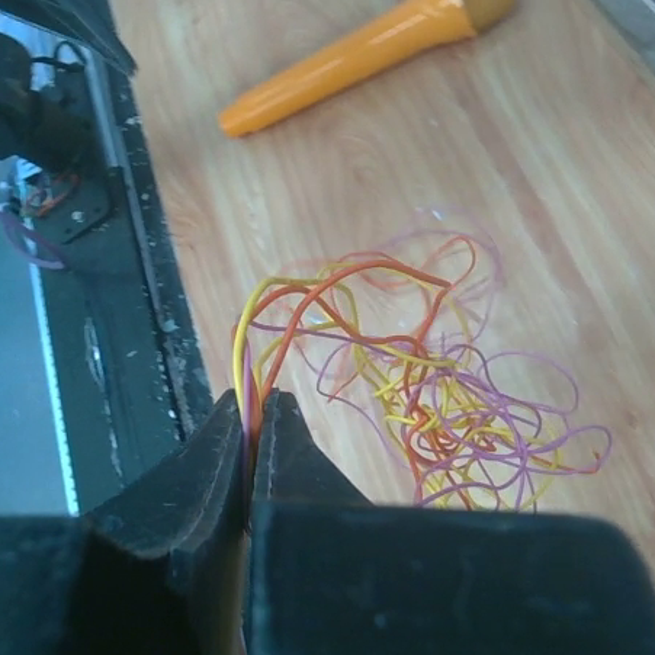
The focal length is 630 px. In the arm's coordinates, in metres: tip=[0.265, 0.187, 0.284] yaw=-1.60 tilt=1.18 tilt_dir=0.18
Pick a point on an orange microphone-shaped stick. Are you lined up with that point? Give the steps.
Orange microphone-shaped stick: at (442, 16)
Where the gripper would land, going straight down: (472, 461)
Offset right in the image ~ 0.013 m (as if seen from straight overhead; perspective puts the point's pixel left of the landing spot)
Offset up in the image ~ 0.290 m
Image right, in the arm's axes = (cos(yaw), sin(yaw)) = (cos(-1.60), sin(-1.60)) = (-0.029, -1.000)
Image up, in the arm's axes = (-sin(yaw), cos(yaw)) = (1.000, -0.029)
Move = offset right * image right + offset up * image up = 0.013 * (-0.029, -1.000) + 0.290 * (1.000, -0.029) = (0.290, -0.021) m
Goal = tip + move = (0.265, 0.187) + (0.290, -0.021) = (0.555, 0.166) m
Length of the move = sqrt(0.290**2 + (-0.021)**2) = 0.291 m
Lined up (within 0.02 m)? 0.291 >= 0.02, so no
